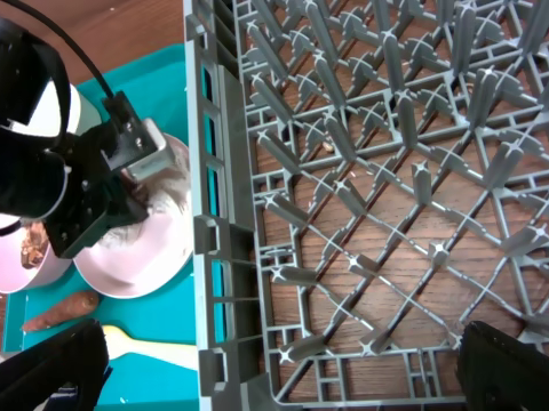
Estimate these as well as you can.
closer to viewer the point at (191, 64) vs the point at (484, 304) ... the point at (484, 304)
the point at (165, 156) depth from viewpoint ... 323 mm
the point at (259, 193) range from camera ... 363 mm
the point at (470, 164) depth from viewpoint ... 306 mm
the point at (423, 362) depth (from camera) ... 275 mm
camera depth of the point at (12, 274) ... 450 mm
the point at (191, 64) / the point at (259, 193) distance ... 131 mm
